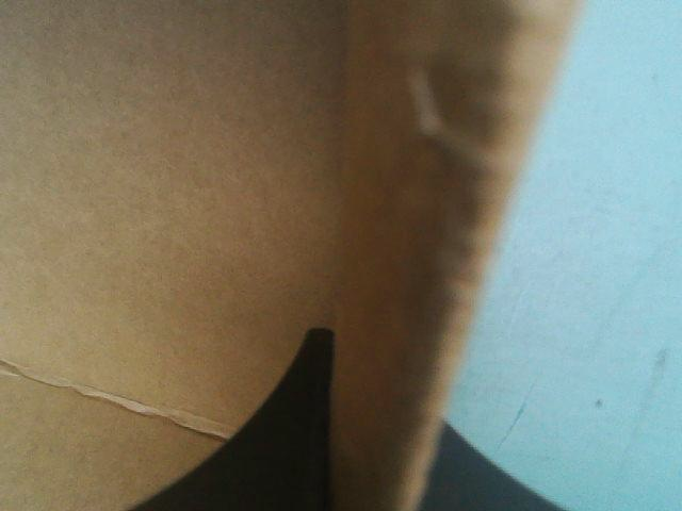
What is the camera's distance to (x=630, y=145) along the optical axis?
0.755 feet

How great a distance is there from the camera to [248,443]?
76 millimetres

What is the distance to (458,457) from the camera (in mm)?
75

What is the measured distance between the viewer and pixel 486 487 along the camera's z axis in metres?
0.065

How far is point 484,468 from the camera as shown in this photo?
69mm
